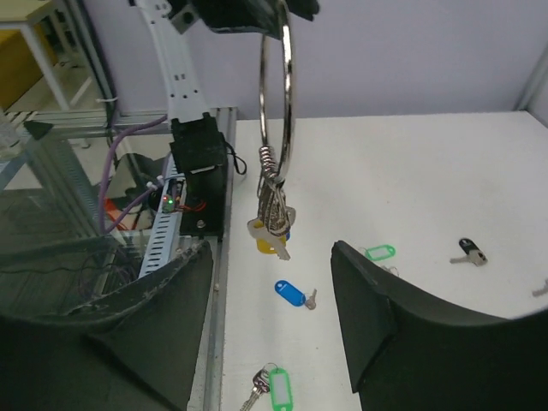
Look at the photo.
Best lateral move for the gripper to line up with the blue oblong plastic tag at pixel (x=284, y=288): right.
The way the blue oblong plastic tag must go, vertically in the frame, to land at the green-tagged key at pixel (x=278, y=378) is down.
